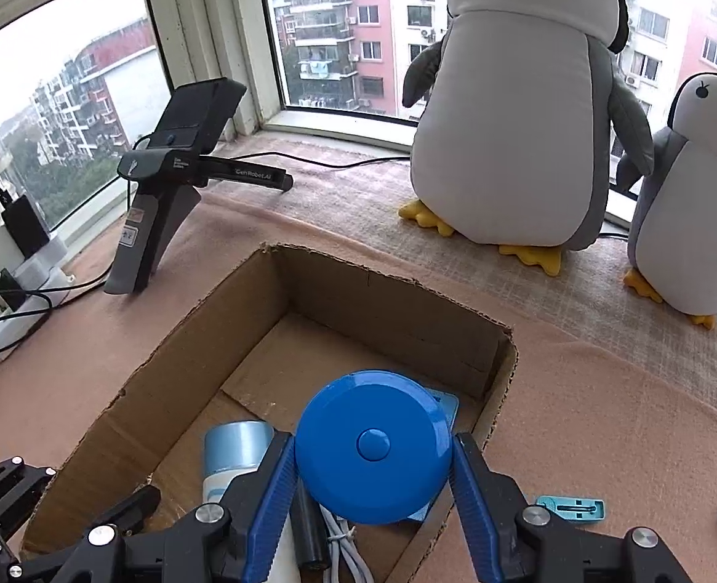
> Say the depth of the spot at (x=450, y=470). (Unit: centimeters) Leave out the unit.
10.6
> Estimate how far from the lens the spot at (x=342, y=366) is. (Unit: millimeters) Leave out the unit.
240
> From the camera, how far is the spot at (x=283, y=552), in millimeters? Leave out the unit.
145
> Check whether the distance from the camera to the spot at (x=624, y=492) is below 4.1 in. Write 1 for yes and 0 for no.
0
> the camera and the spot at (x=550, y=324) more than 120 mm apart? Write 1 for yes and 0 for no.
1
